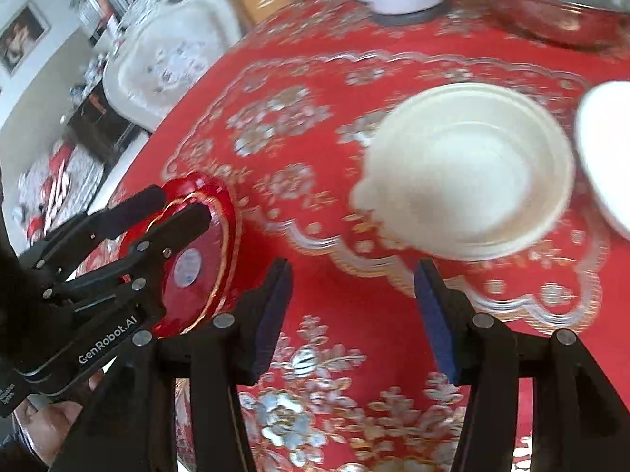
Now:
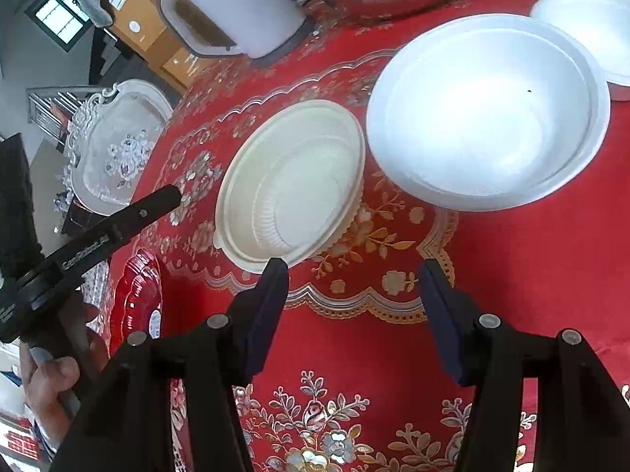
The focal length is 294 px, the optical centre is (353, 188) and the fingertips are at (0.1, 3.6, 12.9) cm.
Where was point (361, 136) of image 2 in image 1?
[567, 148]
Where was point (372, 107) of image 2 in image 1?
[583, 126]
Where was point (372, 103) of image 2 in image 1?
[583, 122]
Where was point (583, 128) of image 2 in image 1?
out of view
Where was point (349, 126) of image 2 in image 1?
[548, 131]
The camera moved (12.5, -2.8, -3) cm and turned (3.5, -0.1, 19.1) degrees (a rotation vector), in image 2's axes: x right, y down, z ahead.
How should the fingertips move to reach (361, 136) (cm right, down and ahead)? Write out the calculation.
In image 1: (567, 148)
Lens distortion: too large to triangulate
Estimated depth ~ 19.0 cm
Right of the camera = (x - centre x) * depth / focal length = (361 - 353) * 19.0 / 294 = 0.5 cm
Down from the camera = (y - centre y) * depth / focal length = (136 - 188) * 19.0 / 294 = -3.4 cm
From the fingertips = (right, down, depth) - fingertips = (0.5, -3.4, 19.0) - (0.1, 3.6, 12.9) = (0.4, -7.0, 6.1) cm
Between the fingers? no
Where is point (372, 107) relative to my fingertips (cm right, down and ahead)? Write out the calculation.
In image 1: (583, 126)
Lens distortion: too large to triangulate
Estimated depth ~ 18.9 cm
Right of the camera ~ 1.2 cm
Down from the camera ~ -5.4 cm
From the fingertips = (right, down, depth) - fingertips = (1.2, -5.4, 18.9) - (0.1, 3.6, 12.9) = (1.1, -9.0, 6.0) cm
Between the fingers? no
